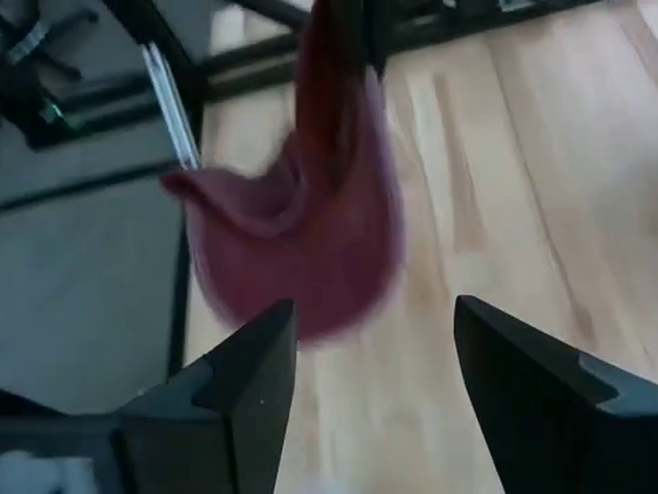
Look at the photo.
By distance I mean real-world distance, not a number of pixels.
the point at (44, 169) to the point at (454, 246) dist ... 213.8 cm
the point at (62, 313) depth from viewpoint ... 164.5 cm
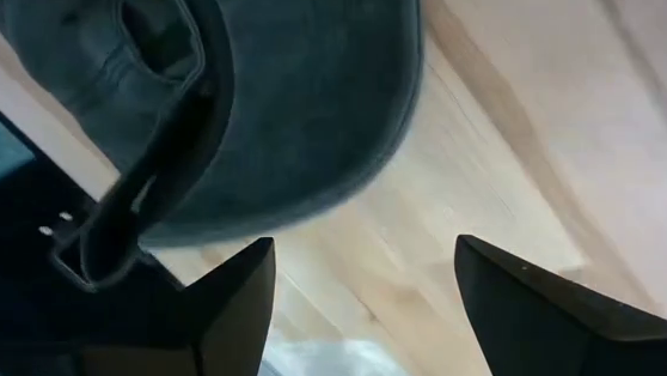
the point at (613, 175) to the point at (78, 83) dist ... 25.9 cm
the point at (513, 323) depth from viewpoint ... 7.9 cm
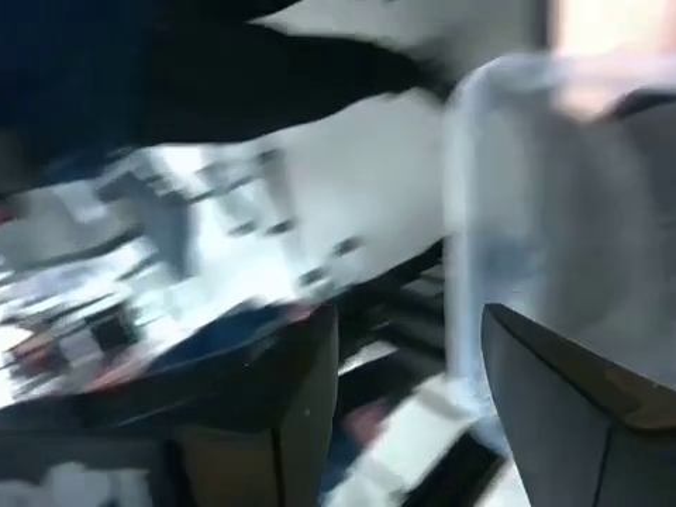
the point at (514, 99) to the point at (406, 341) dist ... 40.0 cm
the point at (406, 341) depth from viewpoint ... 57.0 cm
